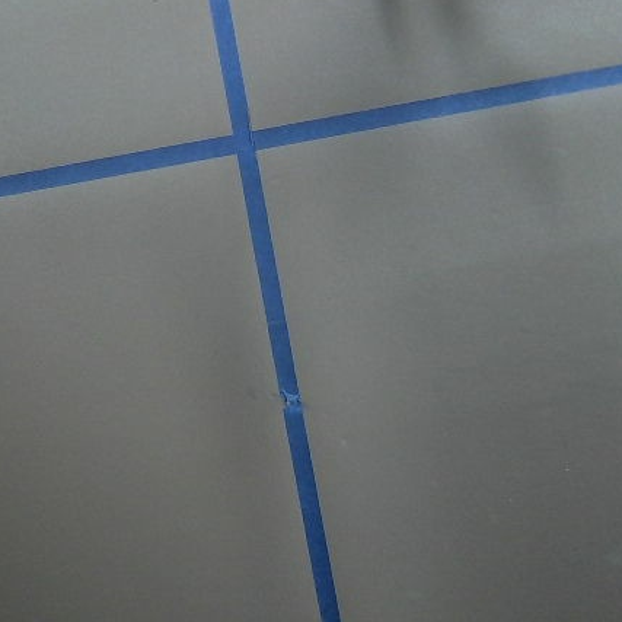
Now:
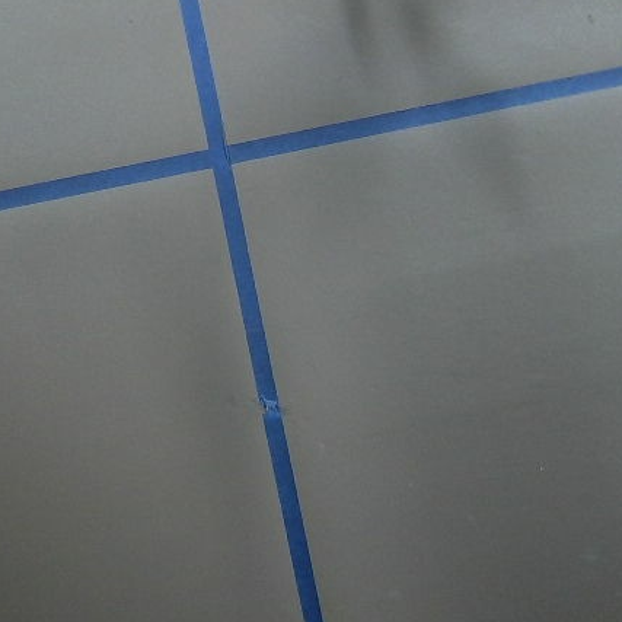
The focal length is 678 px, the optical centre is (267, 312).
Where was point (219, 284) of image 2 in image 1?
[241, 275]
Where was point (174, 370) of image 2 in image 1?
[193, 362]
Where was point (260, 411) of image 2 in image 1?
[280, 405]
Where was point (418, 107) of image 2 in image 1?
[451, 95]
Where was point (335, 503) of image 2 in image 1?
[356, 500]
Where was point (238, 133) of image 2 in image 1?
[263, 118]
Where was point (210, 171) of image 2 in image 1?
[234, 157]
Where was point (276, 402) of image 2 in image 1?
[297, 397]
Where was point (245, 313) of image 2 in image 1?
[267, 305]
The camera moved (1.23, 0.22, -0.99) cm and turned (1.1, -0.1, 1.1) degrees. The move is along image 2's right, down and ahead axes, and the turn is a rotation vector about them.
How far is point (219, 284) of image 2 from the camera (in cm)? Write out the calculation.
Same point in image 1: (241, 275)
Lens distortion: small
With the camera's turn undone = (241, 275) rotated by (-1.1, 0.1, -1.1) degrees = (242, 289)
Disparity in x = 242 − 219 = 23 px
Pixels from centre = 242 − 267 = -25 px
Depth = (focal length × move right − pixels from centre × move ahead) ÷ disparity = (678 × 1.23 − (-25) × (-0.99)) ÷ 23 = (833.94 − 24.75) ÷ 23 = 809.19 ÷ 23 = 35.2 cm
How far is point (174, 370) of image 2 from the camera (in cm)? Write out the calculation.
Same point in image 1: (193, 362)
Lens distortion: small
With the camera's turn undone = (193, 362) rotated by (-1.1, 0.1, -1.1) degrees = (195, 376)
Disparity in x = 195 − 174 = 21 px
Pixels from centre = 195 − 267 = -72 px
Depth = (focal length × move right − pixels from centre × move ahead) ÷ disparity = (678 × 1.23 − (-72) × (-0.99)) ÷ 21 = (833.94 − 71.28) ÷ 21 = 762.66 ÷ 21 = 36.3 cm
